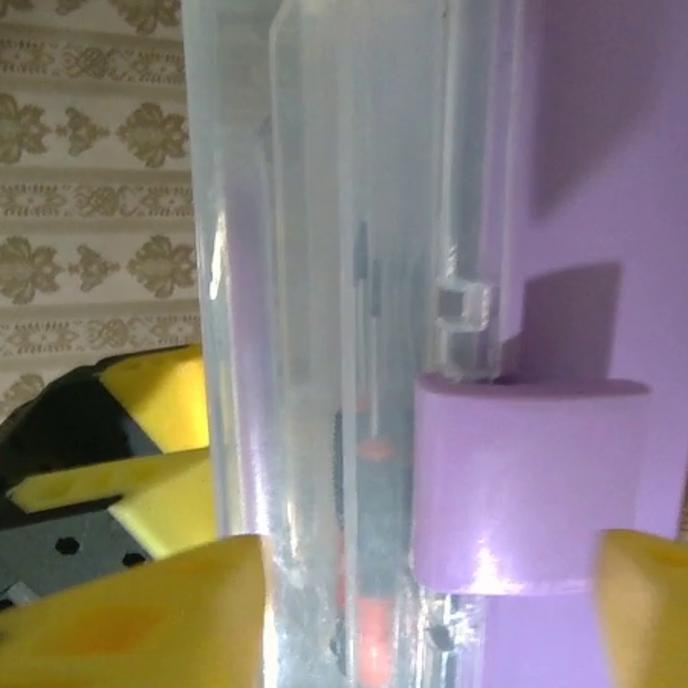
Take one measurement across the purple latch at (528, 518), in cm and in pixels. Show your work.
True size ≈ 4.3 cm
Endpoints: (527, 594), (532, 384)
Apparent size = √((532 − 527)² + (594 − 384)²) = 210 px
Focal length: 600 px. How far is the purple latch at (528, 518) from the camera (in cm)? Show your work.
Depth = focal length × true size ÷ apparent size = 600 × 4.3 ÷ 210 = 12.3 cm
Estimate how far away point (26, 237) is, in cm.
60.6
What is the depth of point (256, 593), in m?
0.088
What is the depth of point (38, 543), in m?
0.163
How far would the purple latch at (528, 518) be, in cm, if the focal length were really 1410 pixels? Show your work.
Depth = focal length × true size ÷ apparent size = 1410 × 4.3 ÷ 210 = 28.9 cm
